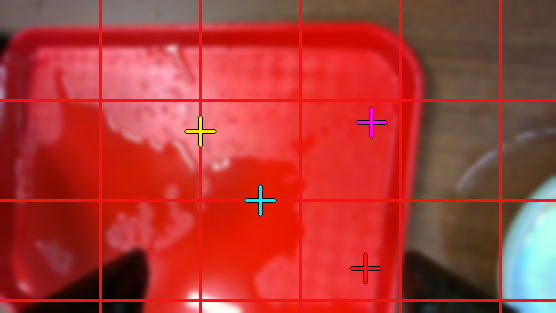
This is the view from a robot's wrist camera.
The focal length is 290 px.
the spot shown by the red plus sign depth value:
22.5 centimeters
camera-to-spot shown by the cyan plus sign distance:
24.4 centimeters
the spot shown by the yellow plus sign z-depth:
25.7 centimeters
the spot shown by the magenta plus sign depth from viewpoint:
22.2 centimeters
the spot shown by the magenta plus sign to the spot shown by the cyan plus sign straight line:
10.7 centimeters
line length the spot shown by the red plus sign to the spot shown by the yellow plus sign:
17.6 centimeters
